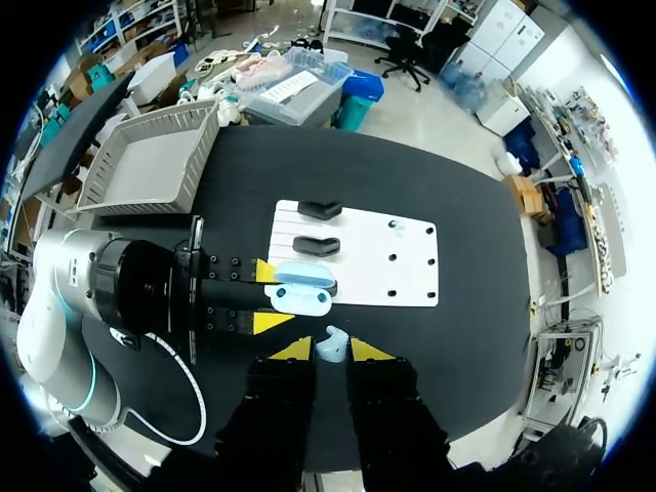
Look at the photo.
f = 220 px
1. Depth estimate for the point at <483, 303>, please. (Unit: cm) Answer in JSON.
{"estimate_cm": 38.4}
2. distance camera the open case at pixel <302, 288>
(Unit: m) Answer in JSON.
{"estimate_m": 0.173}
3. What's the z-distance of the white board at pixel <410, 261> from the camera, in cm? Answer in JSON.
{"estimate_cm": 36.3}
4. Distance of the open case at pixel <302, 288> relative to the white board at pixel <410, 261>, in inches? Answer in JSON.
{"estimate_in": 9.8}
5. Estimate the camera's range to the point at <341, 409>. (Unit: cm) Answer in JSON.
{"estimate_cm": 29.9}
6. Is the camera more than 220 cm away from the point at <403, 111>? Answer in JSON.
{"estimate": false}
